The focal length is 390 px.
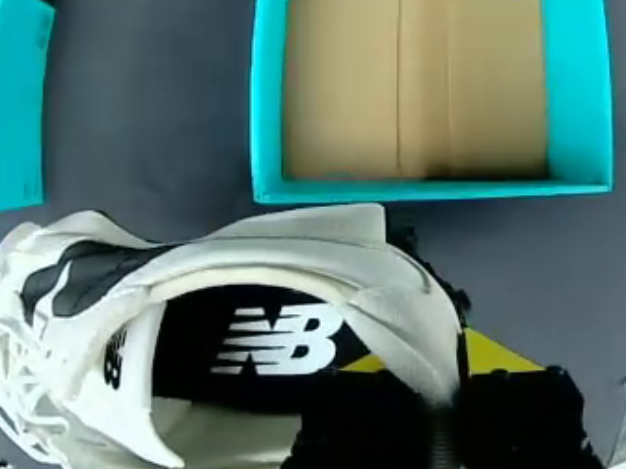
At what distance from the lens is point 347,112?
459mm

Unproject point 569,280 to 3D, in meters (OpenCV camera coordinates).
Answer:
(0.373, 0.079, 0.492)

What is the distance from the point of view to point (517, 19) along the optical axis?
0.417 m

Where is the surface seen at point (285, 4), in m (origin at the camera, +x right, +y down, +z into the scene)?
(-0.051, -0.273, 0.422)

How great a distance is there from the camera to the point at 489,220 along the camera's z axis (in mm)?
480

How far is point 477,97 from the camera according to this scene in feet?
1.457

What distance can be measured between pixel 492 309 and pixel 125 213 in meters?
0.531

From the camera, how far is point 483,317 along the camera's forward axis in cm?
50.8

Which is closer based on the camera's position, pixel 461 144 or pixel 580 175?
pixel 580 175

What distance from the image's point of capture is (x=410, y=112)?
454mm

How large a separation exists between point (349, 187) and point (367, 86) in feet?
0.467

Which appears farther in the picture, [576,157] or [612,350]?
[612,350]

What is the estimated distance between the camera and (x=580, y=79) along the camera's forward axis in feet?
1.162

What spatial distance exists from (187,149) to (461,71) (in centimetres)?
36.7

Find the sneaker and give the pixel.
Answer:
(176,365)

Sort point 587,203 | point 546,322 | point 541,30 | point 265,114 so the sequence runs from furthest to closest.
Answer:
point 546,322, point 587,203, point 541,30, point 265,114

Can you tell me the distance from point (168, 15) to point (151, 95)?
109 mm

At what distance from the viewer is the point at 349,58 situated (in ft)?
1.463
